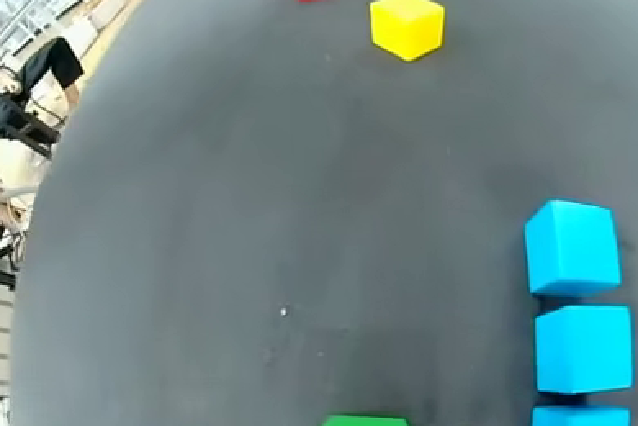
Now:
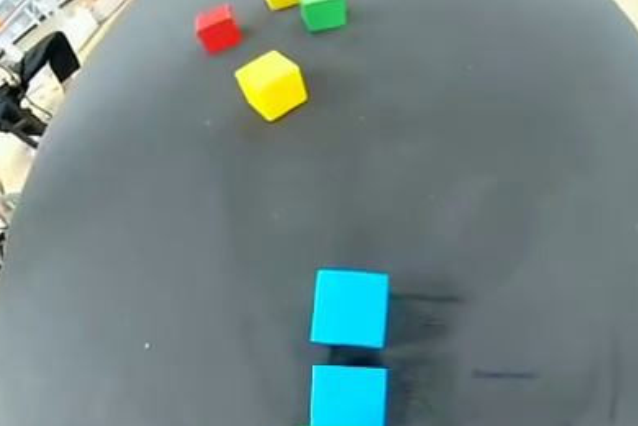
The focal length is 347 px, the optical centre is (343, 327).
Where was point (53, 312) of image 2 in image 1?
[112, 284]
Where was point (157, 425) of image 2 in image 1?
[306, 422]
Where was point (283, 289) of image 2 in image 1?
[479, 231]
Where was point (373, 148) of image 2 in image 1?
[528, 98]
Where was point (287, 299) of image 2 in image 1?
[485, 242]
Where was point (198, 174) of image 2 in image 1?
[333, 106]
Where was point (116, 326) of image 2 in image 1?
[228, 290]
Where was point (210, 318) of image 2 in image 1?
[386, 268]
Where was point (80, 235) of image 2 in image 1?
[154, 183]
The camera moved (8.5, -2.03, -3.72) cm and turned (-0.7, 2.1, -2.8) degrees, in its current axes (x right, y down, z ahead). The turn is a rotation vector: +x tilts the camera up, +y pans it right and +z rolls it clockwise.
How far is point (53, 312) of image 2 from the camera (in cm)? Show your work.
In image 1: (112, 284)
Lens distortion: too large to triangulate
Estimated depth ≈ 19.0 cm
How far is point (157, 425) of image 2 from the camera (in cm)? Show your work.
In image 1: (306, 422)
Lens distortion: too large to triangulate
Estimated depth ≈ 17.3 cm
